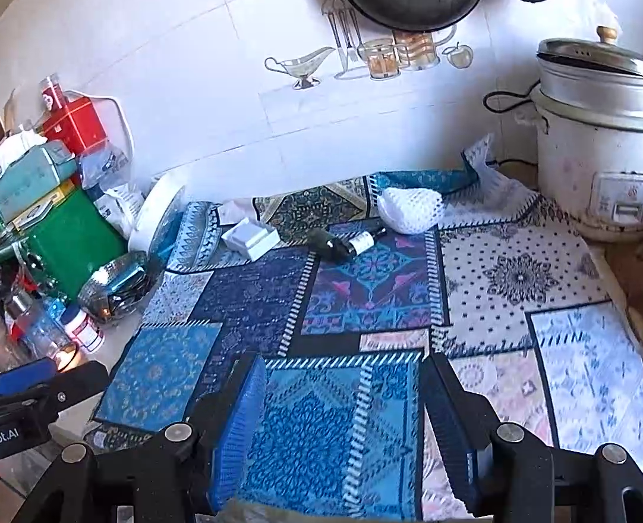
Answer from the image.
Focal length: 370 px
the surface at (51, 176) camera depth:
563 mm.
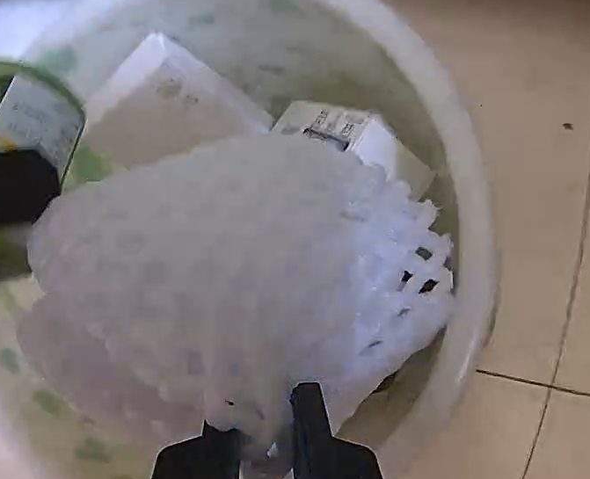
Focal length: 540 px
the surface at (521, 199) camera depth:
241 mm.
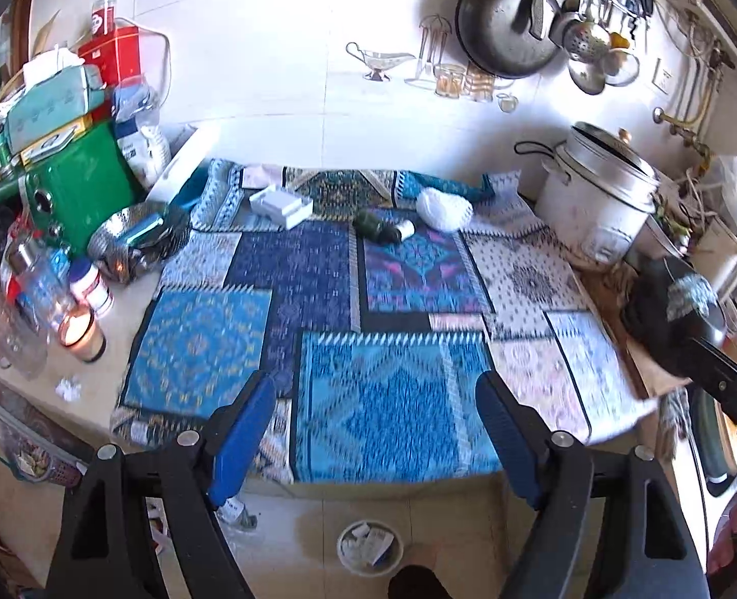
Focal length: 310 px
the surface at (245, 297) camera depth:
401 mm.
